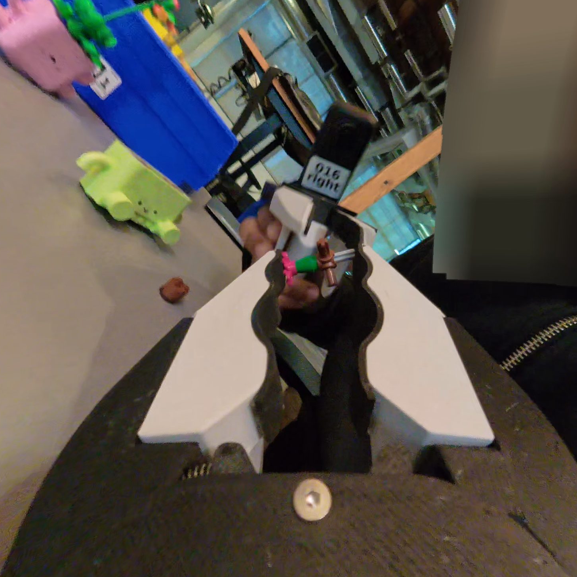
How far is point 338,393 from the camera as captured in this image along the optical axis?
241 mm

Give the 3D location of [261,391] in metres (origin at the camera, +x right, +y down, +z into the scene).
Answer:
(-0.005, 0.023, 0.073)

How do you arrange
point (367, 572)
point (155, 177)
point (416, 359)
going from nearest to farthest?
point (367, 572) < point (416, 359) < point (155, 177)

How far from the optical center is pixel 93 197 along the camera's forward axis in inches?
9.16

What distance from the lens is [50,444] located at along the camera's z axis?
0.117m

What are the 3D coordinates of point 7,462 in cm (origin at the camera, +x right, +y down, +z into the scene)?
(-8.2, 5.1, 10.4)

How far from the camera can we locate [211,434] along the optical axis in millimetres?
66

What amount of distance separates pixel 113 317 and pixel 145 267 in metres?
0.069

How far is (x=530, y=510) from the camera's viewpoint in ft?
0.164

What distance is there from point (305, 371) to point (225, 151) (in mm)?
318

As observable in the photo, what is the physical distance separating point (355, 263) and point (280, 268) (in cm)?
3.0

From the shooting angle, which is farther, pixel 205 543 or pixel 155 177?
pixel 155 177

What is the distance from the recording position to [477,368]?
0.074 meters

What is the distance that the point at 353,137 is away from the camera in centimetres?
27.1

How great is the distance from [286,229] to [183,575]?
0.568ft

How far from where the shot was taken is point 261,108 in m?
2.413

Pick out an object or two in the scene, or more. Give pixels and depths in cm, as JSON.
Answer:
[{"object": "blue bin", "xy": [135, 79], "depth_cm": 35.0}, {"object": "grey table", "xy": [40, 313], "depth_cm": 14.6}, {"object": "small flower stem", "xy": [307, 264], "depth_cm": 14.2}, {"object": "lime pot", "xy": [135, 198], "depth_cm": 24.5}, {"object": "green plant", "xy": [85, 21], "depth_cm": 26.7}]

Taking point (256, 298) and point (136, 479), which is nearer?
point (136, 479)
